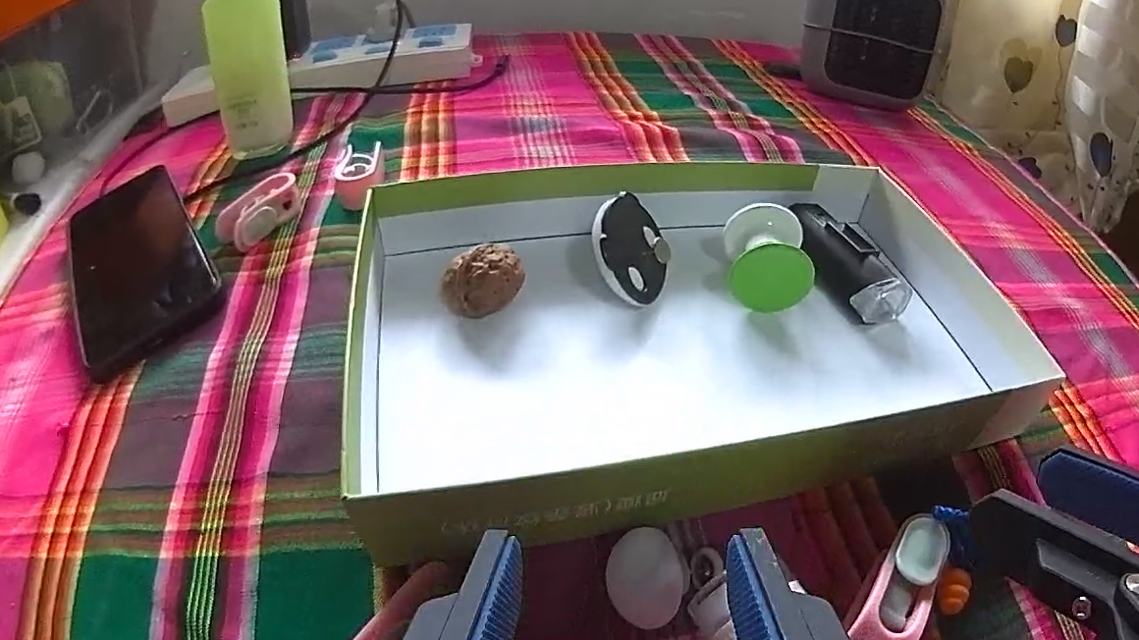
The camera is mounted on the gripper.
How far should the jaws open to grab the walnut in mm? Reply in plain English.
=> Close to 31 millimetres.
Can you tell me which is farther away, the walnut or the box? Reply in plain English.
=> The walnut is more distant.
